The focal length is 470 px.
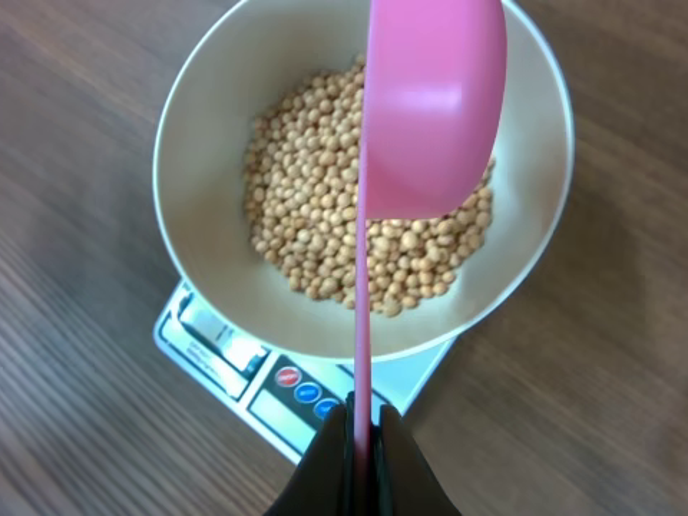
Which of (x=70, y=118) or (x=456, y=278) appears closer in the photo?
(x=456, y=278)

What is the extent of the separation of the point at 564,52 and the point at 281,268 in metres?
0.209

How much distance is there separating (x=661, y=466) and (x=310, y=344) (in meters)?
0.193

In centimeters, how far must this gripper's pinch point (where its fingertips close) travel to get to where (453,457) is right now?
18.1

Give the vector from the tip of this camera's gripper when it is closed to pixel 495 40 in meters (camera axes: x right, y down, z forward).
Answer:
(0.032, -0.086, 0.013)

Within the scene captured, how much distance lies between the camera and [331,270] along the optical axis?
9.11 inches

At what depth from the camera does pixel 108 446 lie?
301mm

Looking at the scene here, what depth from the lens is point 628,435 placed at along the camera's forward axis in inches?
9.13

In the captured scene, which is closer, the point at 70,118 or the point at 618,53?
the point at 618,53

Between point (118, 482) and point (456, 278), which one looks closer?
point (456, 278)

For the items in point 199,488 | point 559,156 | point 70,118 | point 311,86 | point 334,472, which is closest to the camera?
point 334,472

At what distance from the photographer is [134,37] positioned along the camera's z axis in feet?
1.125

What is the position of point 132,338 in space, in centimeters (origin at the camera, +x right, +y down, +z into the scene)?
(-13.7, 5.3, 30.7)

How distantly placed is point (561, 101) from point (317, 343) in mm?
129

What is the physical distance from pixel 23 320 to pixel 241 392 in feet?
0.582

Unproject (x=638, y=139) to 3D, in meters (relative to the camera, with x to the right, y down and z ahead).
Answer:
(0.165, -0.066, 0.251)

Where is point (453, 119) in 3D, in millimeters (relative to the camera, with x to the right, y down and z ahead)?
(26, -33, 110)

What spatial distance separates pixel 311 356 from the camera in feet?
0.565

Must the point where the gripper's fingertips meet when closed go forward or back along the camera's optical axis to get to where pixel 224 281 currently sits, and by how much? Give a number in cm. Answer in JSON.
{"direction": "forward", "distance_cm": 11.2}

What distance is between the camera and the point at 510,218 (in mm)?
206

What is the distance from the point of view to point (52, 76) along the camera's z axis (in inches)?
13.98

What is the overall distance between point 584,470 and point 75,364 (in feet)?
1.037

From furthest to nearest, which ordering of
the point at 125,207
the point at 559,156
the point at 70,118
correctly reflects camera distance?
the point at 70,118, the point at 125,207, the point at 559,156

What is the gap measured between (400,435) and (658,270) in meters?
0.228

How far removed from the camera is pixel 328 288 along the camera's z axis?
9.03 inches

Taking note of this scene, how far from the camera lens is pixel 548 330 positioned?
0.248 metres

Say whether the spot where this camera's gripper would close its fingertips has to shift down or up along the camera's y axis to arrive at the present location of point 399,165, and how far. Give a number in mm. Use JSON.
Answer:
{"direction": "up", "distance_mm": 58}
